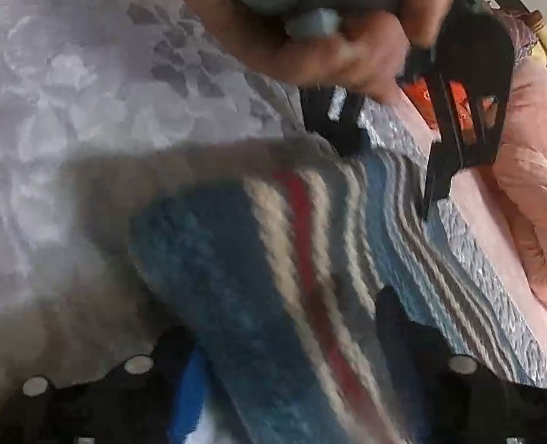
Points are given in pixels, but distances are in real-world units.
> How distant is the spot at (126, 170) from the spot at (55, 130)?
Roughly 3.7 cm
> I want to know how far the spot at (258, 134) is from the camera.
Roughly 22.8 cm
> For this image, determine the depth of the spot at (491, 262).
Roughly 52.5 cm
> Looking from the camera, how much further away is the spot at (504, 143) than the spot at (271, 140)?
Roughly 55.5 cm
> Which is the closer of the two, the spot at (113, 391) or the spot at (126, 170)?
The spot at (113, 391)
